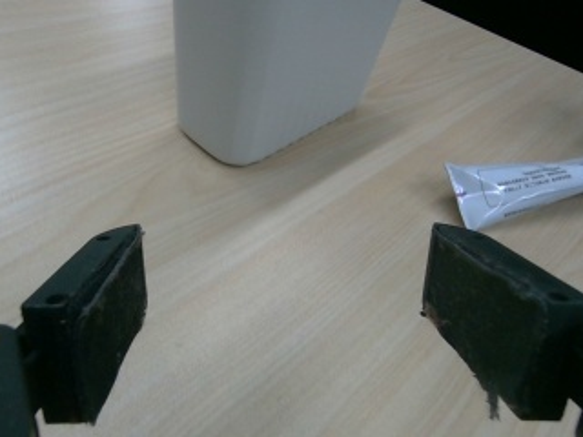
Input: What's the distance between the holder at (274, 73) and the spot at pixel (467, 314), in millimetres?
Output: roughly 157mm
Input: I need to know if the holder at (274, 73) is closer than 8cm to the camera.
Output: no
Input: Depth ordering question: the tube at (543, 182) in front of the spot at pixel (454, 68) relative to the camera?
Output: yes
